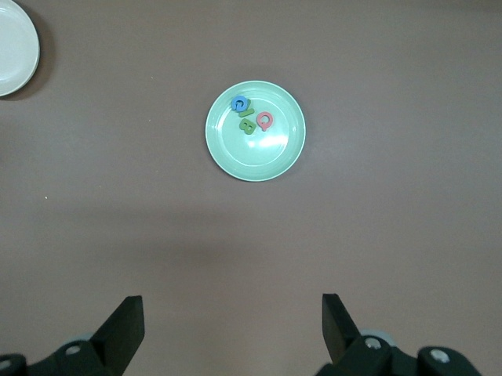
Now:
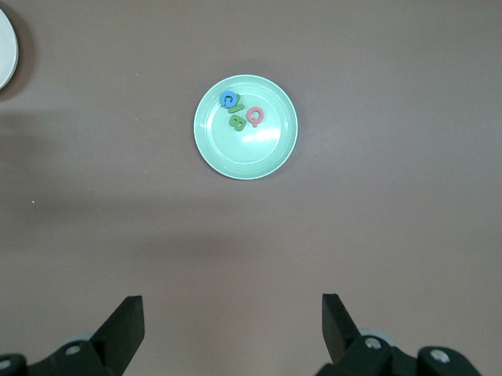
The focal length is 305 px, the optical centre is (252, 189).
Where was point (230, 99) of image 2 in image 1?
[241, 104]
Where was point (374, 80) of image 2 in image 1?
[379, 89]
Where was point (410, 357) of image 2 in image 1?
on the gripper
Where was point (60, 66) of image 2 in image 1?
[78, 68]
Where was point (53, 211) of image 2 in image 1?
[65, 207]
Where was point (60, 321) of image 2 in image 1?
[67, 316]
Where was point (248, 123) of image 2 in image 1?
[257, 127]
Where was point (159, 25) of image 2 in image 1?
[175, 31]
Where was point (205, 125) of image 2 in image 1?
[216, 128]
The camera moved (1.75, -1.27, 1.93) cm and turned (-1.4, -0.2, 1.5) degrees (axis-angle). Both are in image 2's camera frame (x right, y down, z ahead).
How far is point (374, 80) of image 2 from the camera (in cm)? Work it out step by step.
Same point in image 1: (379, 89)
Lens distortion: small
Corrected for the turn = (379, 89) rotated by (1.4, 0.2, -1.5) degrees = (379, 77)
Disparity in x = 379 - 374 = 5 px, too small to triangulate
Estimated depth: about 59.2 cm
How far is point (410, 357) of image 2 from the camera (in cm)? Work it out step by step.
Same point in image 1: it moves with the camera, so can't triangulate
Estimated depth: about 10.4 cm
